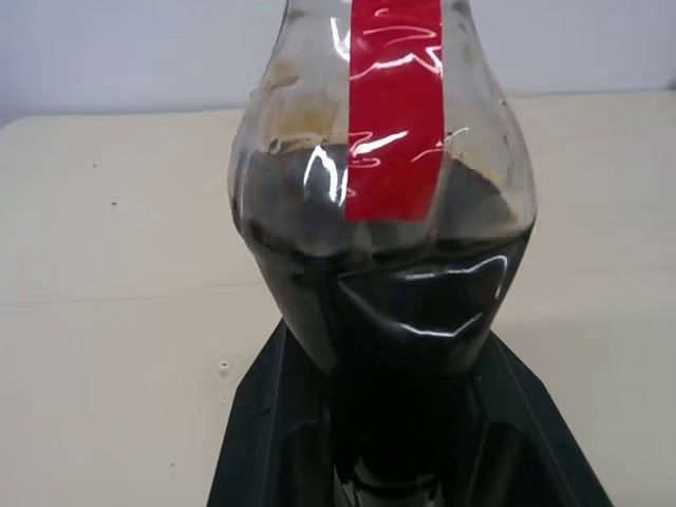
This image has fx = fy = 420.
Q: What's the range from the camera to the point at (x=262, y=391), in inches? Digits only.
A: 2.5
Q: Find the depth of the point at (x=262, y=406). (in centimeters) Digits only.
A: 6.2
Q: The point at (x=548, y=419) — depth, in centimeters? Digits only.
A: 6.2
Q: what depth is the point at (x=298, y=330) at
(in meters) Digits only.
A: 0.064
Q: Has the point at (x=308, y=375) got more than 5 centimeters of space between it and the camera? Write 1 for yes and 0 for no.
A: 1
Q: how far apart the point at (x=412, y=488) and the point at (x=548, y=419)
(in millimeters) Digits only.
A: 25
